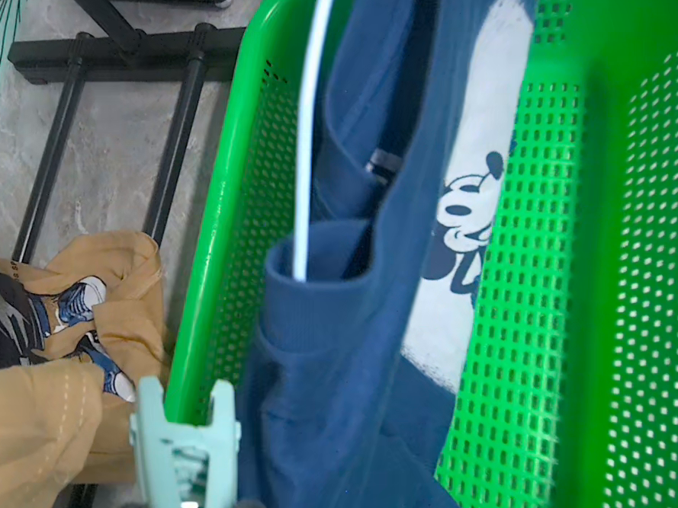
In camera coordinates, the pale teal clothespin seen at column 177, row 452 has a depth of 105 millimetres.
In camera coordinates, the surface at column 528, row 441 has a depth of 368 millimetres.
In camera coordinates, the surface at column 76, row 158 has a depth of 508 millimetres.
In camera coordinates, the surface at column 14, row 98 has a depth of 555 millimetres.
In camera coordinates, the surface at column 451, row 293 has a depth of 336 millimetres.
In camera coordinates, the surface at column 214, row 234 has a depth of 341 millimetres.
